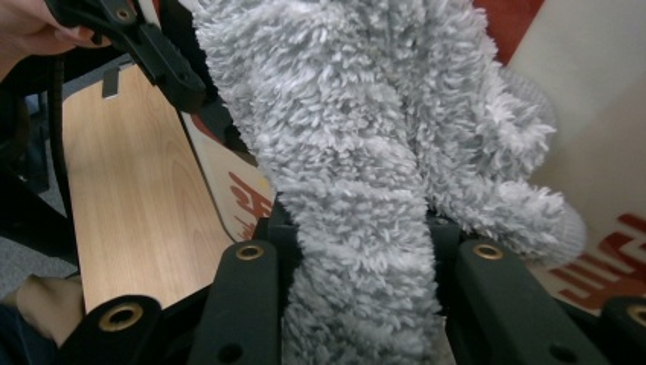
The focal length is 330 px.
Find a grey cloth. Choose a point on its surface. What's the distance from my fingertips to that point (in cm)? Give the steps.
Where the fingertips would meet: pixel (348, 201), depth ~ 11.2 cm
Grey cloth: pixel (358, 166), depth ~ 7.2 cm
Forward = object depth - fingertip depth = 7.2 - 11.2 = -4.0 cm
Right of the fingertips ~ -0.1 cm
Down from the fingertips ~ -1.0 cm
Distance = sqrt(forward**2 + right**2 + down**2) = sqrt((-4.0)**2 + (-0.1)**2 + (-1.0)**2) = 4.1 cm
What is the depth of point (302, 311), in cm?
7.5
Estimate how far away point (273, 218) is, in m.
0.08
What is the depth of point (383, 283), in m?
0.07
